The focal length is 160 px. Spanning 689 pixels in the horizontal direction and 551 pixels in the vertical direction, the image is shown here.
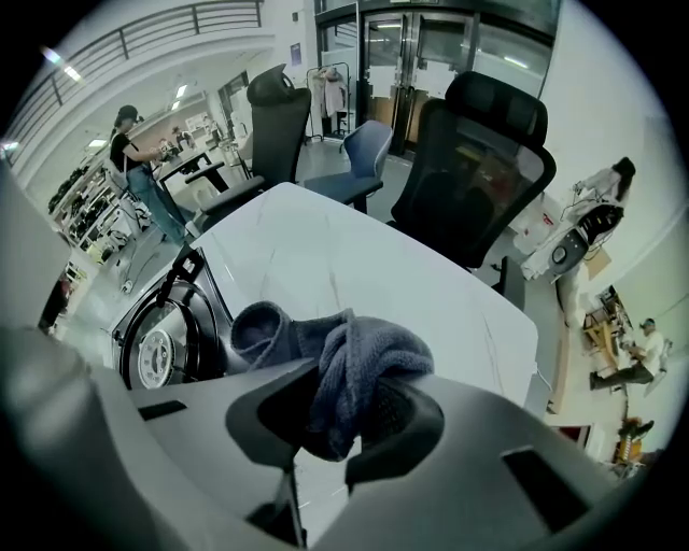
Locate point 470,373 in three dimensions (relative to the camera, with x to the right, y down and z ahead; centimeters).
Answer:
(17.7, 12.7, 16.7)

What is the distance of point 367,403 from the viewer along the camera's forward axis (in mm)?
76

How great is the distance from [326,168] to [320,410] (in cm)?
277.5

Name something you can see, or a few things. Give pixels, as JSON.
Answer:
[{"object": "round burner", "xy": [162, 344]}, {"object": "cloth", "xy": [351, 359]}]

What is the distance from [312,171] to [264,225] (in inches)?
94.13

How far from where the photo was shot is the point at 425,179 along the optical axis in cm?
55.3

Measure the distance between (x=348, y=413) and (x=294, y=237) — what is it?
28.6 cm

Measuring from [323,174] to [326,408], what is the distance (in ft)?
8.40

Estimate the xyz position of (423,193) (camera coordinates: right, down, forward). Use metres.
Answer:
(0.348, -0.364, 0.591)

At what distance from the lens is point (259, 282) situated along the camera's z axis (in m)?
0.25

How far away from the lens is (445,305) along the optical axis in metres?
0.22

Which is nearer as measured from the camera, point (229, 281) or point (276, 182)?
point (229, 281)

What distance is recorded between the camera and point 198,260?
16.6cm

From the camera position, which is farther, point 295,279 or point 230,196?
point 230,196

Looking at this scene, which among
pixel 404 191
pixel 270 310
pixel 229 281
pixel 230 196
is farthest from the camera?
pixel 404 191

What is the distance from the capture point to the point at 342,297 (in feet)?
0.76

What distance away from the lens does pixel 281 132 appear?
0.55 m

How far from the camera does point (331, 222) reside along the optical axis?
314 millimetres
